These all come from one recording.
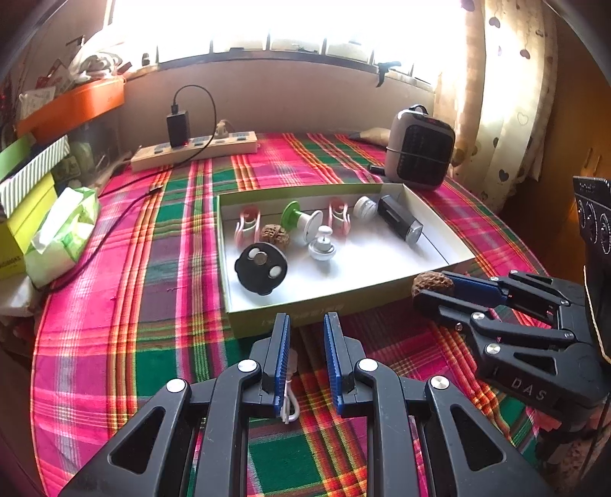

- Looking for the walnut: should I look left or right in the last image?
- right
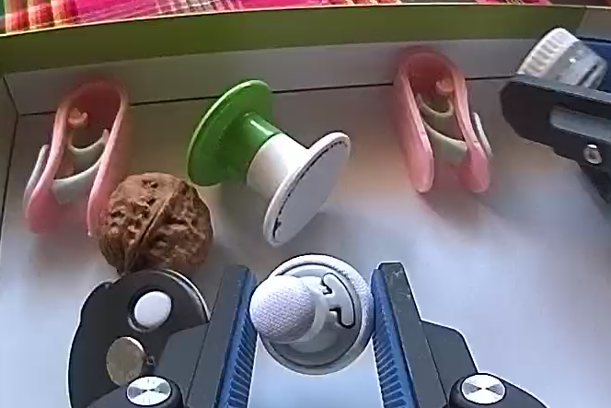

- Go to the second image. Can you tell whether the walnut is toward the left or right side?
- left
